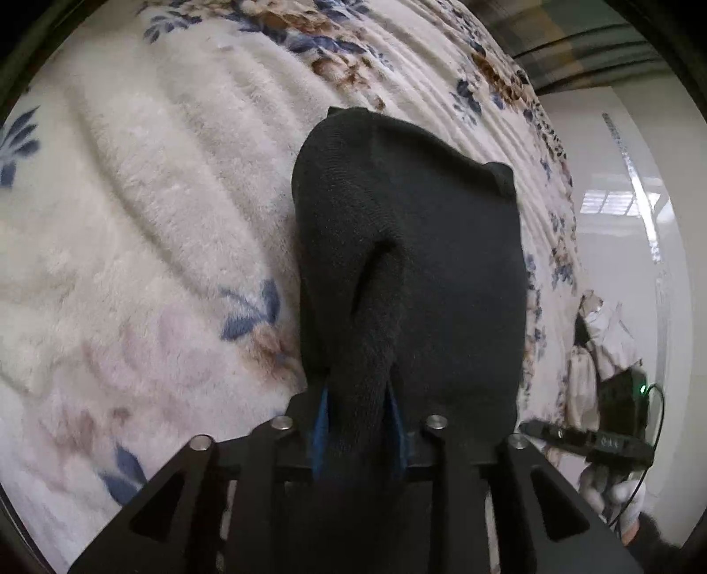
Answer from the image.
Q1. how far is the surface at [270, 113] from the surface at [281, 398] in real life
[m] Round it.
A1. Best guess: 0.15 m.

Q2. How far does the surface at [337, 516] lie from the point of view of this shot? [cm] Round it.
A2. Around 9 cm.

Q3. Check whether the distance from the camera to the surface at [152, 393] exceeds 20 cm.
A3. Nope

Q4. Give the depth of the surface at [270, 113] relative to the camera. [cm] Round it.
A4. Maybe 12 cm.

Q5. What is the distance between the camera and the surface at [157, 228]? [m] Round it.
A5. Looks like 0.09 m.

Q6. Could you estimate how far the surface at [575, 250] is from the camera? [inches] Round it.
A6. Approximately 20 in.

